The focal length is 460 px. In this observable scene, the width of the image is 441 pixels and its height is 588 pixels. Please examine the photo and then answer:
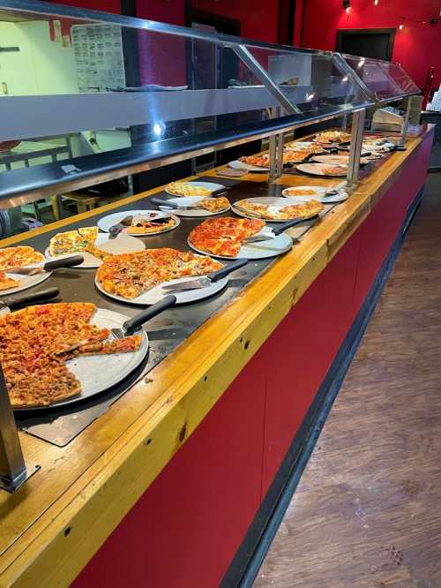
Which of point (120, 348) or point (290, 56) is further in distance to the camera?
point (290, 56)

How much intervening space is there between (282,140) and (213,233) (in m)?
1.20

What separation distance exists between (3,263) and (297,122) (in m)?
1.02

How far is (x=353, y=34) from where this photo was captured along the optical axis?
8.67 metres

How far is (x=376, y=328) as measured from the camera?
9.87ft

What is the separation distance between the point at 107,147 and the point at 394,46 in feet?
30.6

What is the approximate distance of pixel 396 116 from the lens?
4449mm

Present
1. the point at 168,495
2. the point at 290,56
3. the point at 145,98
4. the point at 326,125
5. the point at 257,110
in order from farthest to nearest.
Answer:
the point at 326,125, the point at 290,56, the point at 257,110, the point at 145,98, the point at 168,495

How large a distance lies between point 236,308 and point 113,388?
45 cm

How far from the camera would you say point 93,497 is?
2.28 ft

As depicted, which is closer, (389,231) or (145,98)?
(145,98)

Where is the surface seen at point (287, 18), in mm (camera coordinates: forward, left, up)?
(8141, -1174, 4844)

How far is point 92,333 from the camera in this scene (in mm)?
1019

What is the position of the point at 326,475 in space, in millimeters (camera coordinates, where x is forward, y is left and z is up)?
(1919, -442, -753)

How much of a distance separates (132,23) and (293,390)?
130 cm

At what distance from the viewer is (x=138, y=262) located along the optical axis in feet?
4.57

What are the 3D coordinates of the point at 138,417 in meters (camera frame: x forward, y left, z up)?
(0.84, 0.15, -0.22)

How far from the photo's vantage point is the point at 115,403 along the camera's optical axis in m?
0.87

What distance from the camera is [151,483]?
865mm

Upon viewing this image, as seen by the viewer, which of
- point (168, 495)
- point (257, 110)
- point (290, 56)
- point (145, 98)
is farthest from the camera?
point (290, 56)

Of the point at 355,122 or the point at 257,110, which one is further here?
the point at 355,122

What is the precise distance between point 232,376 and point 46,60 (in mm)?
949

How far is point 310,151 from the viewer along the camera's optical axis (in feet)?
11.1
